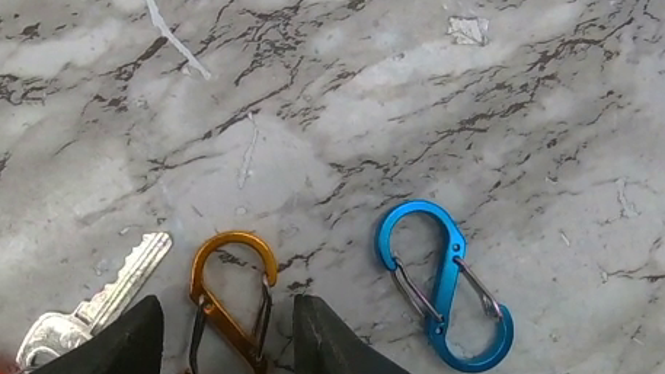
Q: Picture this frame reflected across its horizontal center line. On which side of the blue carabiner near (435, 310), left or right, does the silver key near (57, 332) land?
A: Left.
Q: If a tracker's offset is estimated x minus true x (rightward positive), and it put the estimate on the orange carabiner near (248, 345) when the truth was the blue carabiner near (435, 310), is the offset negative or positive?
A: Negative.
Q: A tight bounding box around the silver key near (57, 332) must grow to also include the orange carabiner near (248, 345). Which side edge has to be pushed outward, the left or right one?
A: Right.
